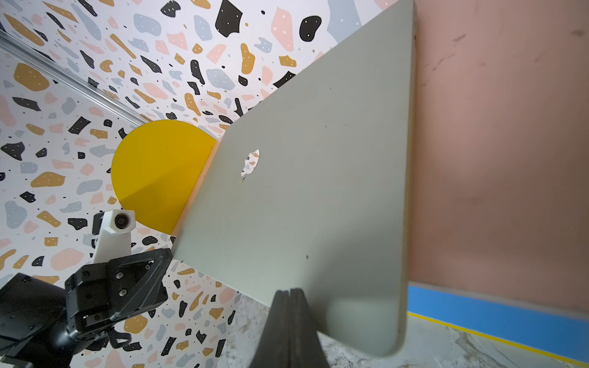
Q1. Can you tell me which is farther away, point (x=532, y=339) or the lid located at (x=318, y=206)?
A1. Point (x=532, y=339) is the farther one.

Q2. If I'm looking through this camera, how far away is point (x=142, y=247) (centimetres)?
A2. The camera is 68 centimetres from point (x=142, y=247).

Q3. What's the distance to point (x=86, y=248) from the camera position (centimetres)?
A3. 60 centimetres, roughly.

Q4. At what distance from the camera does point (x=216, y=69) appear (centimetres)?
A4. 41 centimetres or so.

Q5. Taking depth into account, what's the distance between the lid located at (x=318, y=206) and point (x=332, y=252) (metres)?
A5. Estimated: 0.03 metres.

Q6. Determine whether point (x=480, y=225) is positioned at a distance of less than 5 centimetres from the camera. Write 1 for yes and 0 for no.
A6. 0

